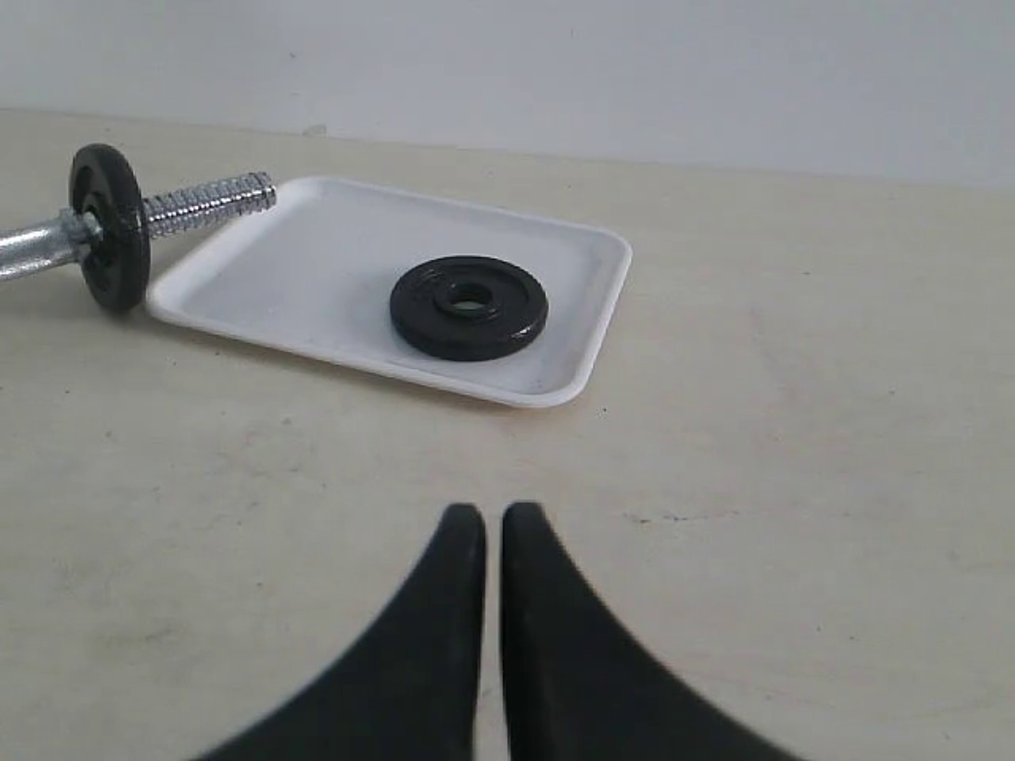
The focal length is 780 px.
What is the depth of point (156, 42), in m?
0.65
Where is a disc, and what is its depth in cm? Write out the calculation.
Pixel: (460, 308)
Endpoints: (390, 309), (547, 309)
Size in the image = 547 − 390 = 157 px
True size ≈ 9.0 cm
Distance from the camera = focal length × true size ÷ size in the image = 780 × 9.0 ÷ 157 = 44.7 cm
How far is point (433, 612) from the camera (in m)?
0.09
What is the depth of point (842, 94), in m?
0.61
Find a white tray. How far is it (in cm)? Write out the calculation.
Pixel: (294, 278)
Endpoints: (207, 239), (605, 328)
Size in the image = √((605 − 207)² + (328 − 239)²) = 408 px
True size ≈ 26.4 cm
Distance from the camera = focal length × true size ÷ size in the image = 780 × 26.4 ÷ 408 = 50.5 cm
